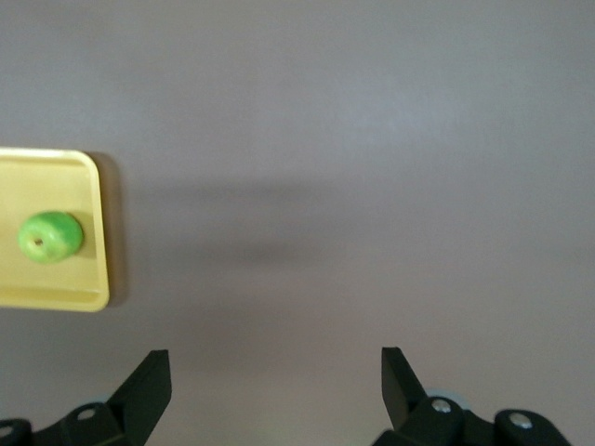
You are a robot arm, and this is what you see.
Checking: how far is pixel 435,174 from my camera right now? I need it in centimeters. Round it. 52 centimeters
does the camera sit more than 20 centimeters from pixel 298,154 yep
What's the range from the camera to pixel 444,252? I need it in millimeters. 549 millimeters
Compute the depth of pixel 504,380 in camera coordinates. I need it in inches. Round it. 23 inches
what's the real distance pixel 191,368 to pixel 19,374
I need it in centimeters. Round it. 34 centimeters
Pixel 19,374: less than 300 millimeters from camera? nope
